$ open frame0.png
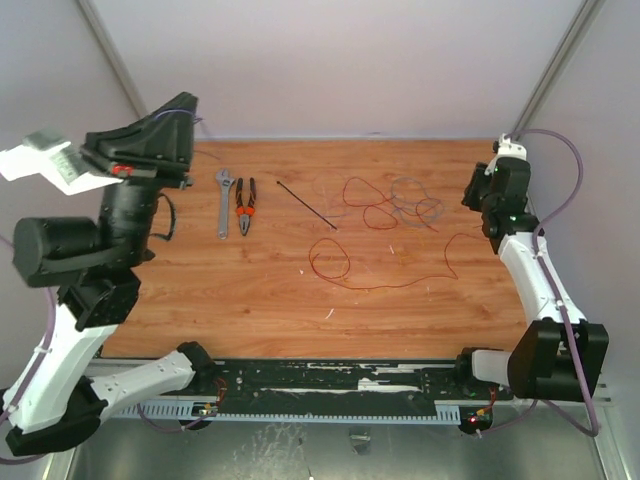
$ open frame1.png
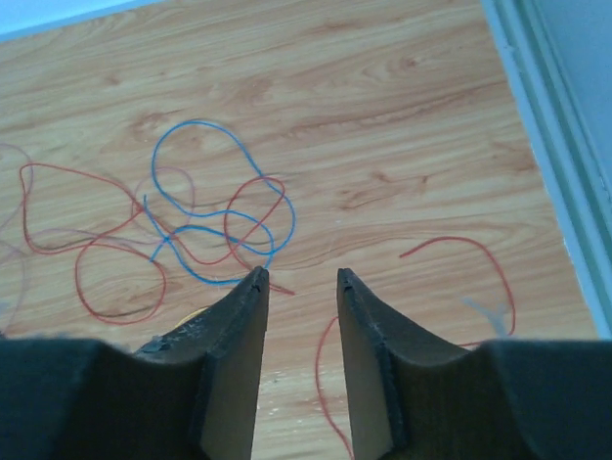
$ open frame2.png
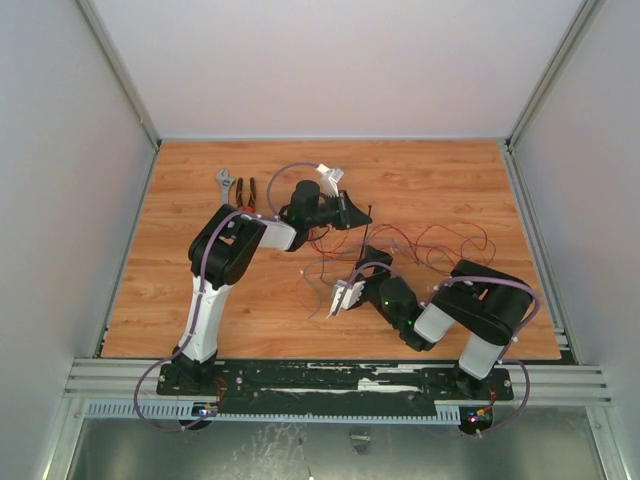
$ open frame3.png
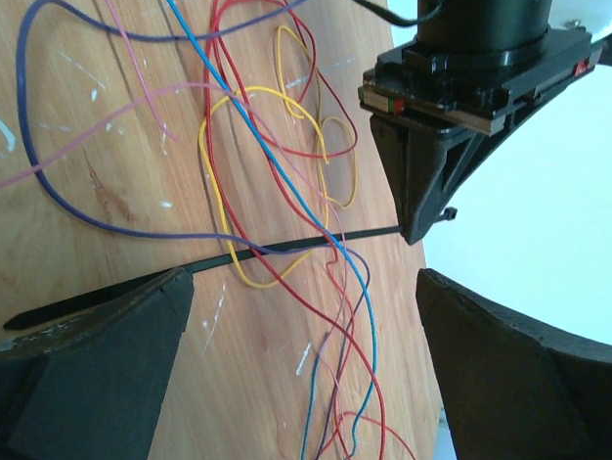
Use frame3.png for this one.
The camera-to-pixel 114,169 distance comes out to 132 mm.
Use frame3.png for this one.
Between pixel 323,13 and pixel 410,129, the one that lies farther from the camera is pixel 323,13.
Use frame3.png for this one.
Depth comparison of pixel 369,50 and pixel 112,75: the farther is pixel 369,50.
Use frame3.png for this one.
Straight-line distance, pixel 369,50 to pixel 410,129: 280 mm.
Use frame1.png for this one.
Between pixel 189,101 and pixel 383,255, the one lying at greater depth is pixel 189,101.
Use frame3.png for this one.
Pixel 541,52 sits 168 mm from the camera.
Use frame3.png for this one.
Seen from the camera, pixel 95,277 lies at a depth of 123 mm.
